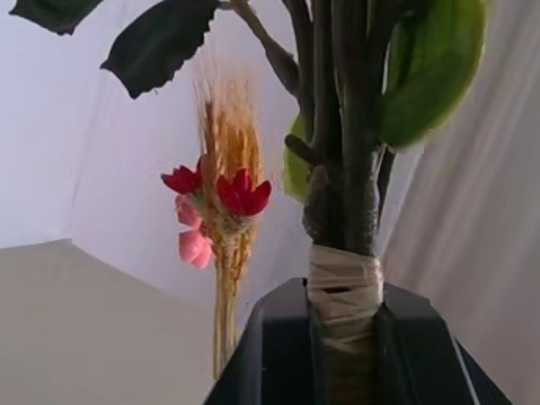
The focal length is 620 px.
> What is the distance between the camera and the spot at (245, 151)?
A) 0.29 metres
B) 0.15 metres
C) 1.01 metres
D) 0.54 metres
A) 0.29 metres
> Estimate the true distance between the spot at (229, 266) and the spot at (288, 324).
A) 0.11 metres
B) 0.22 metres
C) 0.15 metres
B) 0.22 metres
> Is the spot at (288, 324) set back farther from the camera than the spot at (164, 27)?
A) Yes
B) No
B) No
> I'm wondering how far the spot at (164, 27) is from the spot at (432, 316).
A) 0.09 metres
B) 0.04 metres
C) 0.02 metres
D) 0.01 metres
A) 0.09 metres
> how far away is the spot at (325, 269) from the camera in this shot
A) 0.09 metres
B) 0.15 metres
A) 0.09 metres
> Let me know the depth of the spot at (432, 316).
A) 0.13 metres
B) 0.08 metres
B) 0.08 metres
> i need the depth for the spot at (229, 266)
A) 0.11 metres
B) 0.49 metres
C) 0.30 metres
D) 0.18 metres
C) 0.30 metres
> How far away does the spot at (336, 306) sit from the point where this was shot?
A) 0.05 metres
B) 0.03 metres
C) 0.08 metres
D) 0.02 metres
C) 0.08 metres
